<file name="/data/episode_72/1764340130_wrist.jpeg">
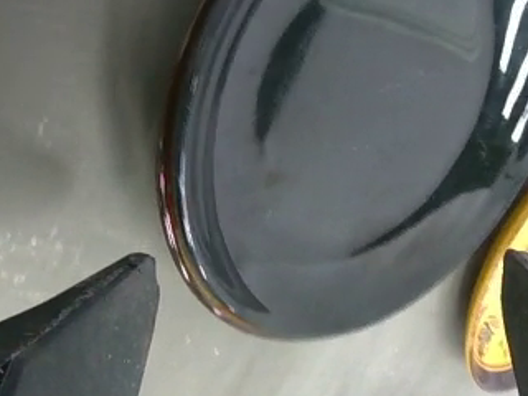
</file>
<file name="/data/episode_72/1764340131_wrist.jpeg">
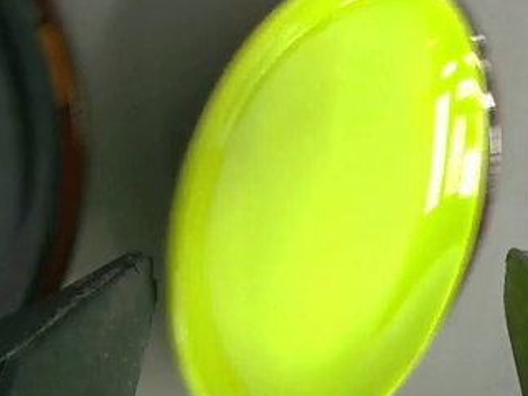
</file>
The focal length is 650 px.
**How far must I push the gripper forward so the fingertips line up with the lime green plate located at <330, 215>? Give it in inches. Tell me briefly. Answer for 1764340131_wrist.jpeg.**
2.0 inches or so.

